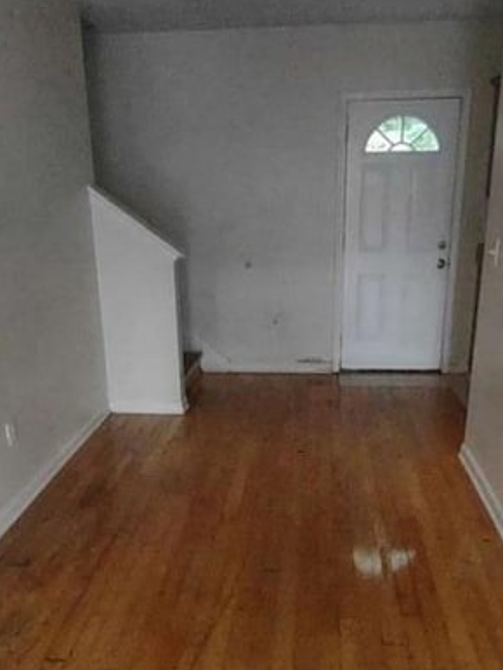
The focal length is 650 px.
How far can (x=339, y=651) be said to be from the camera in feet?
6.55

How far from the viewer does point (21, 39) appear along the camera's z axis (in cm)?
315

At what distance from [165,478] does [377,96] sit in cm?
305

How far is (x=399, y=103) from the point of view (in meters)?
4.73

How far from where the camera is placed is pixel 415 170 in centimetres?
481

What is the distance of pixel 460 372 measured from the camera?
505 cm

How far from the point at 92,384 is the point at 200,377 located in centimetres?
120

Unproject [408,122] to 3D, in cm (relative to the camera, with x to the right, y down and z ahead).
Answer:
(108, -144, 476)

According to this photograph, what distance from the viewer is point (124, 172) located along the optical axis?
5023mm

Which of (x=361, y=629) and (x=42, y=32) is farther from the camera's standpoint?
(x=42, y=32)

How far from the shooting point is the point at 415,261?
16.2 feet

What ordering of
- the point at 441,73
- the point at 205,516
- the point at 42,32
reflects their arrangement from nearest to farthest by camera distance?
1. the point at 205,516
2. the point at 42,32
3. the point at 441,73

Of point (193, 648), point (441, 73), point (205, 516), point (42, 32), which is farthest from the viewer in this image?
point (441, 73)

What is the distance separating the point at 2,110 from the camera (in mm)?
2915

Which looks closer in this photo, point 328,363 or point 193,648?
point 193,648

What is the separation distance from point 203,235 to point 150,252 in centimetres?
111

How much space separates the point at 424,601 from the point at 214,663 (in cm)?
79

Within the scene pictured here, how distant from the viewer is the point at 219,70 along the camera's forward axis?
4770 millimetres

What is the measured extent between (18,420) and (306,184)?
2.84 meters

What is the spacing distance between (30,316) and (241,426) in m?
1.49

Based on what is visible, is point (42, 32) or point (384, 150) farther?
point (384, 150)

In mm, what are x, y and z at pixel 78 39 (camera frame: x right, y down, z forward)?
(-1000, -1669, 3905)

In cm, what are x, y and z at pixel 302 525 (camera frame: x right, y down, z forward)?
(22, 84, 278)
